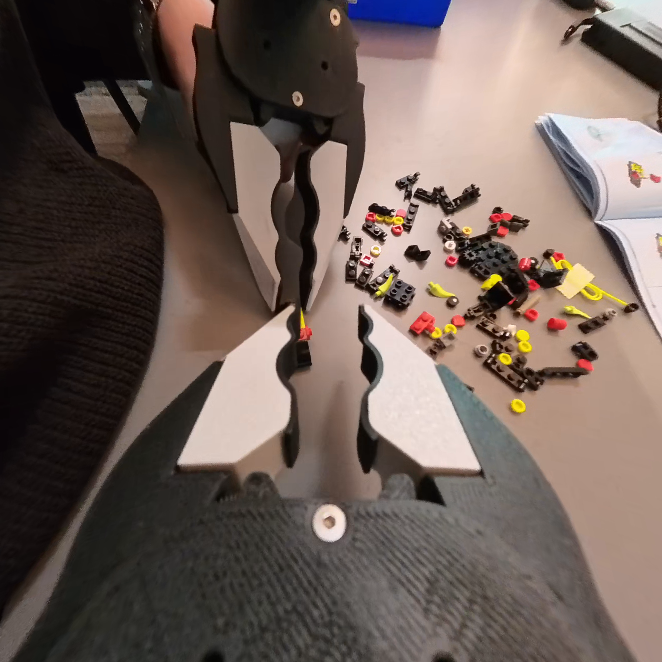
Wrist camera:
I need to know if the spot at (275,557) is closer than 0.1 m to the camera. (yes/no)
yes
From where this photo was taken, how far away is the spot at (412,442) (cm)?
about 6.8 cm
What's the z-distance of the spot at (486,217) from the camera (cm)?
about 23.6 cm
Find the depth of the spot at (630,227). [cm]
about 22.8 cm
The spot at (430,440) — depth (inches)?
about 2.7 in
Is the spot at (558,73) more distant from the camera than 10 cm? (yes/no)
yes
